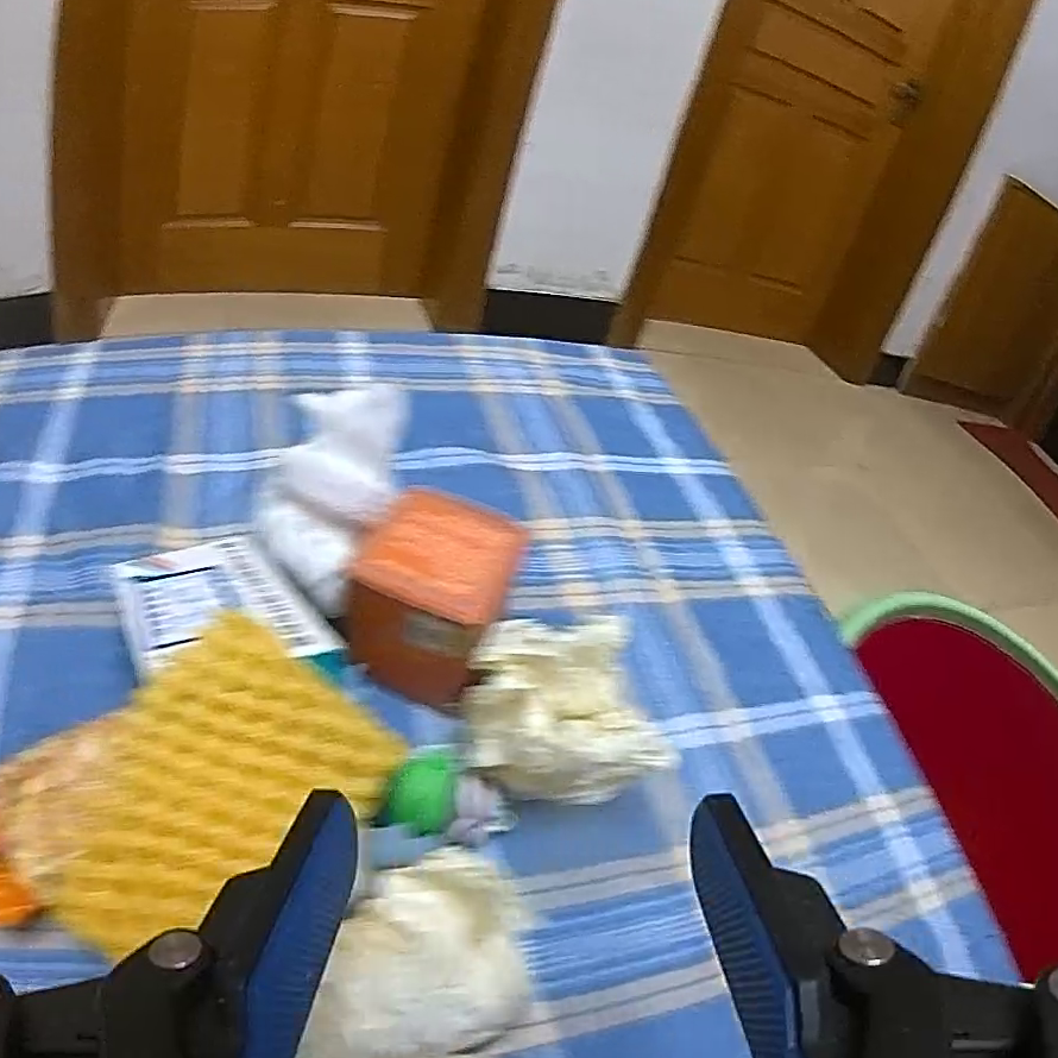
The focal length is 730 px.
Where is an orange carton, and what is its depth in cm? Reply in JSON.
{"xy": [432, 575], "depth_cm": 20.9}
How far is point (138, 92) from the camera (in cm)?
110.0
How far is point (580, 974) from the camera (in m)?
0.182
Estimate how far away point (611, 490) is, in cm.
33.3
